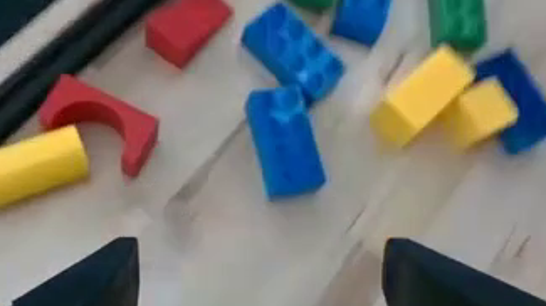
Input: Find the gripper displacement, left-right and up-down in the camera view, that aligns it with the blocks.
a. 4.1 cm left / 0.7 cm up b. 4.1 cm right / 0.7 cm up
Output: b
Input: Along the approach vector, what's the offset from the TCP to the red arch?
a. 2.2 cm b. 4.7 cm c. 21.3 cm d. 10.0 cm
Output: c
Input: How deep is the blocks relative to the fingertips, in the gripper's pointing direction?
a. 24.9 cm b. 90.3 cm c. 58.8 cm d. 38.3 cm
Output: a
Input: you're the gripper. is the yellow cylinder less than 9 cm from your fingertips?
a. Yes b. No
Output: b
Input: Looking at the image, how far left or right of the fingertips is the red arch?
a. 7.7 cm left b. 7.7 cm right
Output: a
